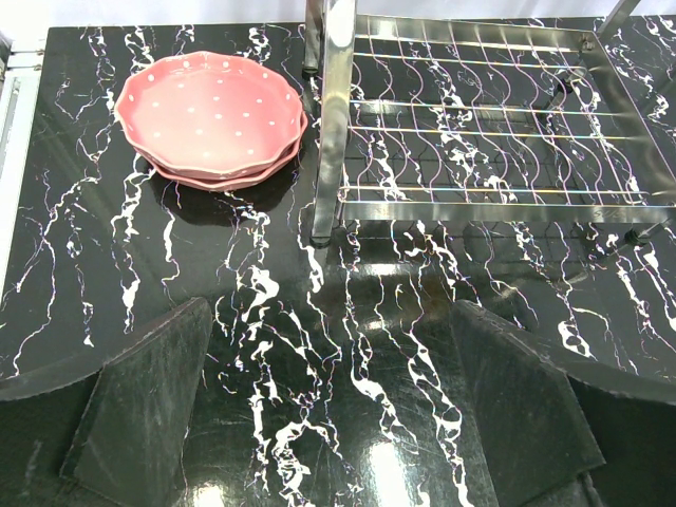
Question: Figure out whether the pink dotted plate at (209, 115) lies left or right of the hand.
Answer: Left.

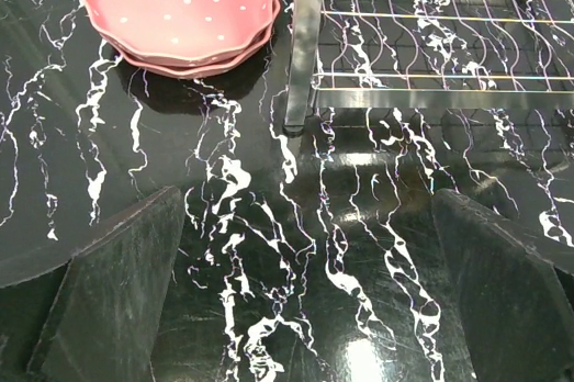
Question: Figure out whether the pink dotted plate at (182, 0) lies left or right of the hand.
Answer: Left.

